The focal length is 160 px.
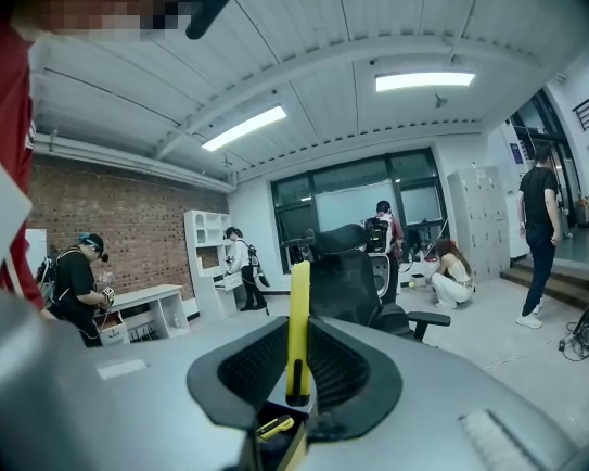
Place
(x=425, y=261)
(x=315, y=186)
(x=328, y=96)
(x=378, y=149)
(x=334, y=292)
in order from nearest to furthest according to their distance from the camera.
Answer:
(x=334, y=292) → (x=328, y=96) → (x=425, y=261) → (x=378, y=149) → (x=315, y=186)

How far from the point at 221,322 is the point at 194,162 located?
290.8cm

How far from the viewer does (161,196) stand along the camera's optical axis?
2.268 m

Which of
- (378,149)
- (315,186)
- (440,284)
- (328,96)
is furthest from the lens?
(315,186)

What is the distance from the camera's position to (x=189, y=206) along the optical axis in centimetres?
279.6

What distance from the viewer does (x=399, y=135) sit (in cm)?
233.2

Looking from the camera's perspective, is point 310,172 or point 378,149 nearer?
point 378,149

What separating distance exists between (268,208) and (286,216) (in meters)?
0.450

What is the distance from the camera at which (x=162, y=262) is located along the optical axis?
219.2 centimetres

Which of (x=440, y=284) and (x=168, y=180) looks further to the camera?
(x=168, y=180)

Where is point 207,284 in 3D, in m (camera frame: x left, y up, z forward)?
(1.436, -0.814, 2.466)

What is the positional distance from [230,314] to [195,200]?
2.266 meters

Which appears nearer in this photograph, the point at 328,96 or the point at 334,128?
the point at 328,96

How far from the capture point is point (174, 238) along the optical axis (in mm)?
2447

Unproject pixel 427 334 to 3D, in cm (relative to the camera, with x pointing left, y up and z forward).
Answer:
(-140.6, -106.0, 126.7)

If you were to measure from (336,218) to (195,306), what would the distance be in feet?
10.468

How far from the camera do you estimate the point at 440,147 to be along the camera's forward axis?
212.2 centimetres

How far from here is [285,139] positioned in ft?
8.507

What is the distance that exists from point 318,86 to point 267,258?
10.228 feet

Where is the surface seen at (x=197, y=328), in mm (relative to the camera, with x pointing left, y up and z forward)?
(1504, -1435, 2132)

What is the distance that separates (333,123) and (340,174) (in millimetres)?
1141

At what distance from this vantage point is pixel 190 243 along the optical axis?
259.8cm

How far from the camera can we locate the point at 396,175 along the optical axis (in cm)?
278.9
